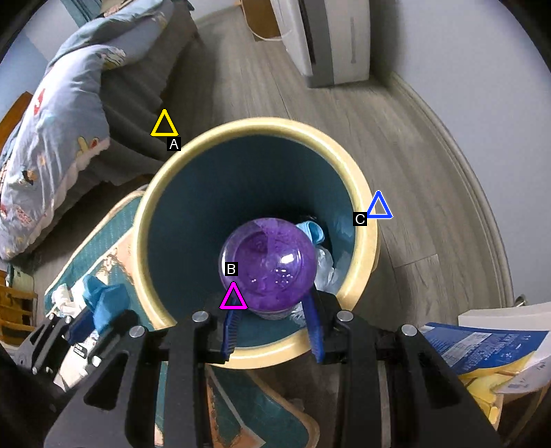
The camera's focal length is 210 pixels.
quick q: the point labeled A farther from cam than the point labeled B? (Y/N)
Y.
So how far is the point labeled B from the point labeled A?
About 913 mm.
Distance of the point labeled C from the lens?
About 432 mm.
